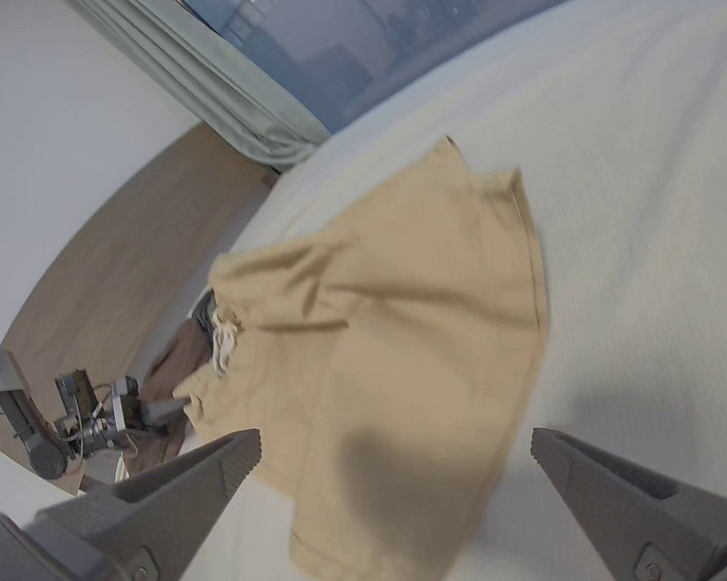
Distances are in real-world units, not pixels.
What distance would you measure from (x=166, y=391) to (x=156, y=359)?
116 mm

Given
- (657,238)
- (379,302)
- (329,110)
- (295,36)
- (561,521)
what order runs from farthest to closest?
(329,110), (295,36), (379,302), (657,238), (561,521)

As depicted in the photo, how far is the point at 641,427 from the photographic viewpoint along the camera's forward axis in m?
0.074

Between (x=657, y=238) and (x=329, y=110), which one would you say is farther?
(x=329, y=110)

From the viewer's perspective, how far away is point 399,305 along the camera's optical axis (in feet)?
0.584

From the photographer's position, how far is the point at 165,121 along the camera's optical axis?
1016mm

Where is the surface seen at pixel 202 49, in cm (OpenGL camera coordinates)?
(-66.2, 93.8, -87.2)

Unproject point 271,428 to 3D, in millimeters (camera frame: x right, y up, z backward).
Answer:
(-84, -122, -242)

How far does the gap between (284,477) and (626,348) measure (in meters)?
0.232

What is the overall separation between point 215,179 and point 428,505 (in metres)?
1.304

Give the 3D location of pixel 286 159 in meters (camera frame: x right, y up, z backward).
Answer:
(-0.343, 0.562, -1.190)

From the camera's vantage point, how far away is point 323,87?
1.094m

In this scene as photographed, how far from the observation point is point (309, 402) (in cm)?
22.7

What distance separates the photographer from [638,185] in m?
0.122

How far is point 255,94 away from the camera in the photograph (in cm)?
101.7

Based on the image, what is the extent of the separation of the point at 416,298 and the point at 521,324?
6.1 centimetres

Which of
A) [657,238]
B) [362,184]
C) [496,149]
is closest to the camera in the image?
[657,238]

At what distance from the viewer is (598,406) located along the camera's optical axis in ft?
0.296

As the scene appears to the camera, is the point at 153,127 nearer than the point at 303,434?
No

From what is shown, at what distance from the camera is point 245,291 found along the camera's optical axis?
31.8cm

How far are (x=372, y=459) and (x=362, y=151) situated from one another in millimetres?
614

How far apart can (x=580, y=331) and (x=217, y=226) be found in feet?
3.938

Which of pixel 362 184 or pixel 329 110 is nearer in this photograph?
pixel 362 184
